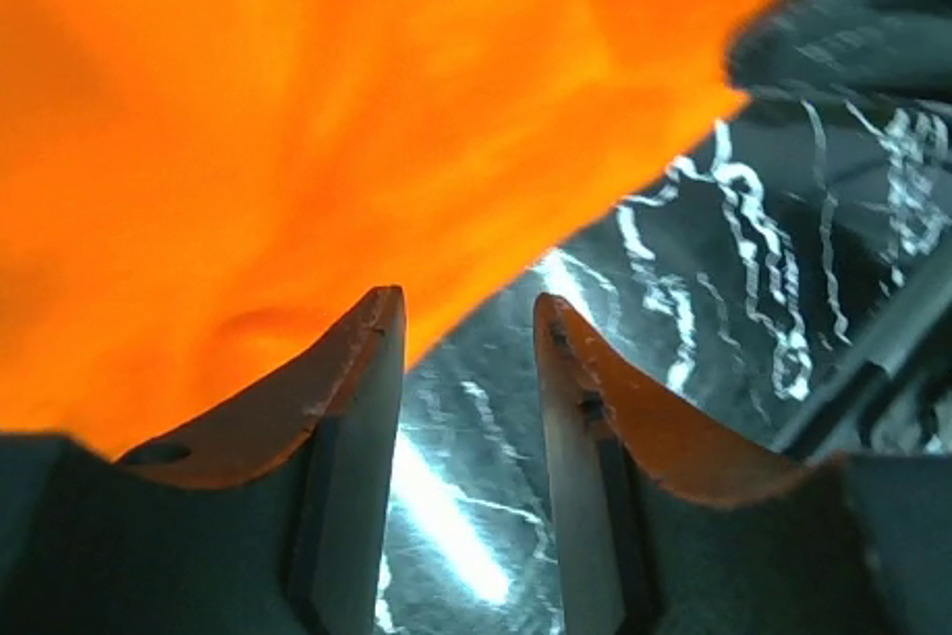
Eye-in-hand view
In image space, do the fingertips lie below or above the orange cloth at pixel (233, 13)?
Below.

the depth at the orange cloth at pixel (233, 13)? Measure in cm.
16.1

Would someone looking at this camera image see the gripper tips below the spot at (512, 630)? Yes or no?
No.

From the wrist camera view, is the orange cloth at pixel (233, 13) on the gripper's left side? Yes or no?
Yes.

